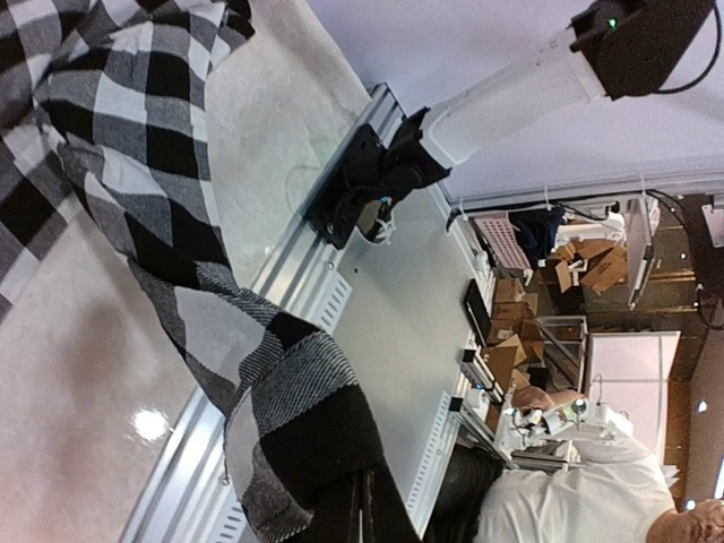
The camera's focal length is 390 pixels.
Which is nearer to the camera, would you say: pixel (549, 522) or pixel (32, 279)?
pixel (32, 279)
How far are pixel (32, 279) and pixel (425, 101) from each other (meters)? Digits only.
0.607
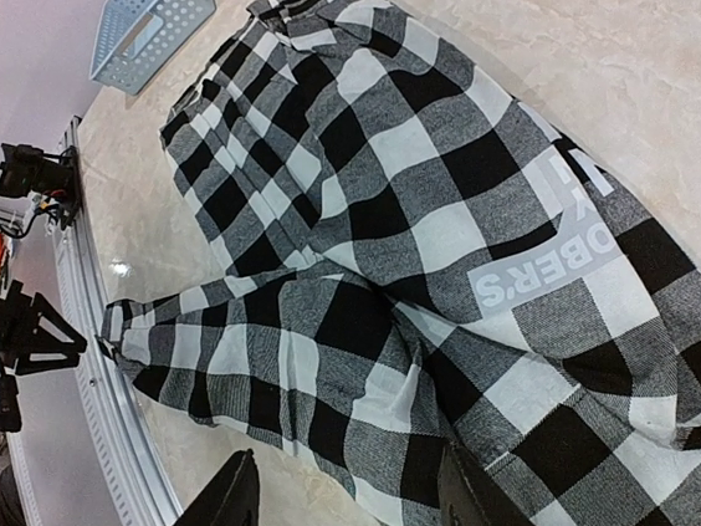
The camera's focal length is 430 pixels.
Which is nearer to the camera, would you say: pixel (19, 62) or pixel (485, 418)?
pixel (485, 418)
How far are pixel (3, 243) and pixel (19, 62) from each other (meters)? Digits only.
0.588
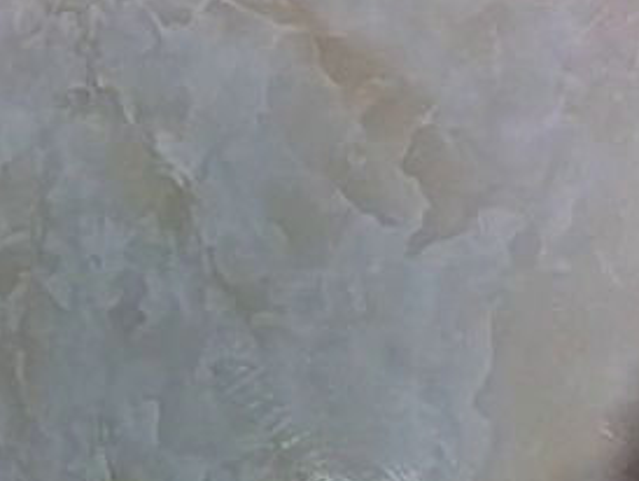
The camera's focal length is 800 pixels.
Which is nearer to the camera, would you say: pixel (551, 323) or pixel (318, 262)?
pixel (551, 323)
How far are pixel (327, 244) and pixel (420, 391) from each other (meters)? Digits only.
0.035
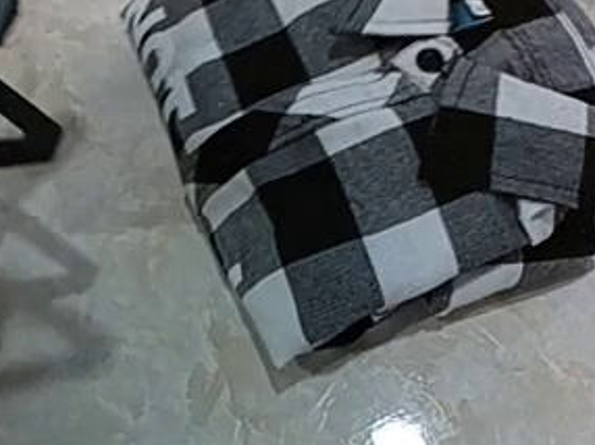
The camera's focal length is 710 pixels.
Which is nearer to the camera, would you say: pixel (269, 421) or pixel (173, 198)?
pixel (269, 421)
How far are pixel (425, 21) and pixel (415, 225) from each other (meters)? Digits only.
0.097
